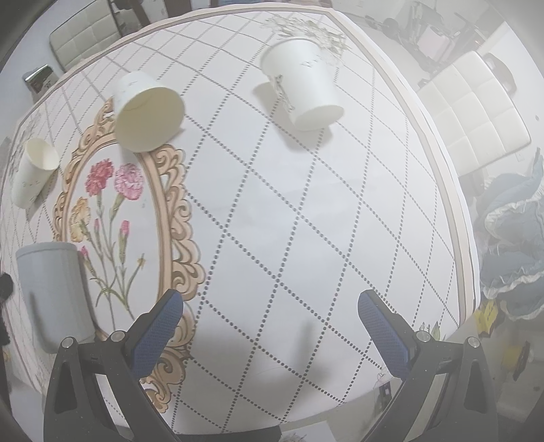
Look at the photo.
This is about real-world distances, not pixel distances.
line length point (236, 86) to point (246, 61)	0.06m.
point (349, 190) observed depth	0.20m.
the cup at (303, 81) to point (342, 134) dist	0.08m.
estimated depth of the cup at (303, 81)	0.15m.
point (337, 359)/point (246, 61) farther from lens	Point (246, 61).
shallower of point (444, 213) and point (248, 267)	Point (248, 267).
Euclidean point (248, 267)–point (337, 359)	0.13m.
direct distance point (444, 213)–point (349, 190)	0.15m.
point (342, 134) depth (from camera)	0.20m.
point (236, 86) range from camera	0.20m.
